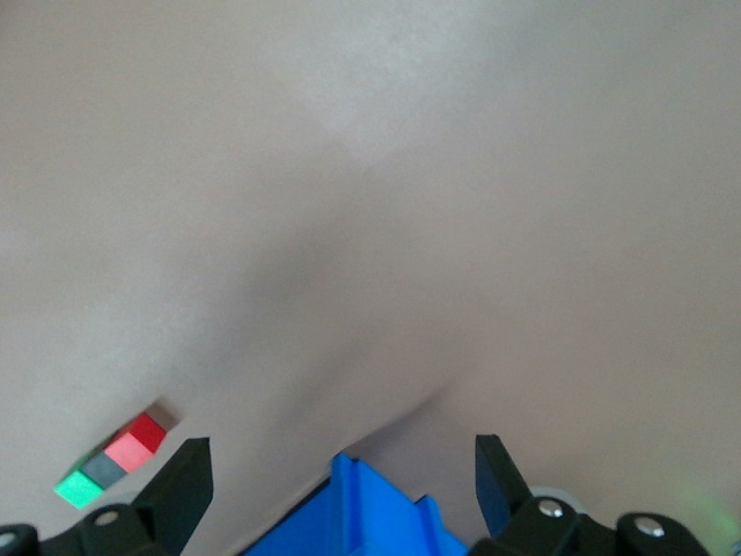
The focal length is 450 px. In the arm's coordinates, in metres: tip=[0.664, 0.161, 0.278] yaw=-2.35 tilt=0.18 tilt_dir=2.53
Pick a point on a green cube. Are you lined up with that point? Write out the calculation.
Green cube: pixel (78, 489)
Spot straight below the gripper: (349, 255)
Error right in the image ~ -0.278 m
Error up in the image ~ -0.221 m
Image right, in the arm's axes = (cos(yaw), sin(yaw)) = (cos(-2.35), sin(-2.35)) = (-0.703, -0.711)
Image up, in the arm's axes = (-sin(yaw), cos(yaw)) = (0.711, -0.703)
Move = error right * image right + error up * image up = -0.278 * (-0.703, -0.711) + (-0.221) * (0.711, -0.703) = (0.038, 0.353) m
Target = tip + move = (0.664, 0.161) + (0.038, 0.353) = (0.702, 0.514) m
Length of the move = sqrt(0.038**2 + 0.353**2) = 0.355 m
Lined up (within 0.02 m)? 0.355 >= 0.02, so no
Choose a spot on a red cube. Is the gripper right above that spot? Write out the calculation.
Red cube: pixel (137, 440)
Spot straight below the gripper: (349, 255)
Error right in the image ~ -0.213 m
Error up in the image ~ -0.170 m
Image right, in the arm's axes = (cos(yaw), sin(yaw)) = (cos(-2.35), sin(-2.35)) = (-0.703, -0.711)
Image up, in the arm's axes = (-sin(yaw), cos(yaw)) = (0.711, -0.703)
Move = error right * image right + error up * image up = -0.213 * (-0.703, -0.711) + (-0.170) * (0.711, -0.703) = (0.029, 0.271) m
Target = tip + move = (0.664, 0.161) + (0.029, 0.271) = (0.693, 0.432) m
Length of the move = sqrt(0.029**2 + 0.271**2) = 0.273 m
Lined up (within 0.02 m)? 0.273 >= 0.02, so no
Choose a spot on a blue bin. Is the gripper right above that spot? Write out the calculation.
Blue bin: pixel (359, 516)
Spot straight below the gripper: (349, 255)
Error right in the image ~ 0.003 m
Error up in the image ~ -0.223 m
Image right, in the arm's axes = (cos(yaw), sin(yaw)) = (cos(-2.35), sin(-2.35)) = (-0.703, -0.711)
Image up, in the arm's axes = (-sin(yaw), cos(yaw)) = (0.711, -0.703)
Move = error right * image right + error up * image up = 0.003 * (-0.703, -0.711) + (-0.223) * (0.711, -0.703) = (-0.161, 0.155) m
Target = tip + move = (0.664, 0.161) + (-0.161, 0.155) = (0.503, 0.316) m
Length of the move = sqrt((-0.161)**2 + 0.155**2) = 0.223 m
Lined up (within 0.02 m)? 0.223 >= 0.02, so no
